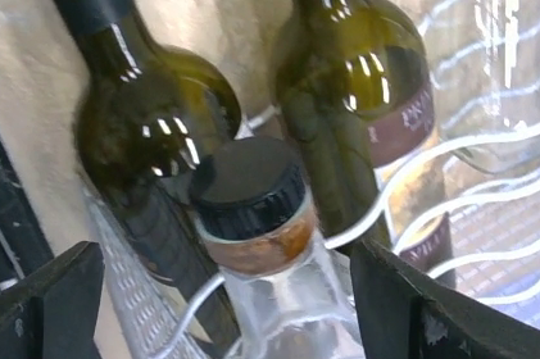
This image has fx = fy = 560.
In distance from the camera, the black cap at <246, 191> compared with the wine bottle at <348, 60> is closer.
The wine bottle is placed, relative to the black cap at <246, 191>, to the right in this shot.
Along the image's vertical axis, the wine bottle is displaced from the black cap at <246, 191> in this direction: up.
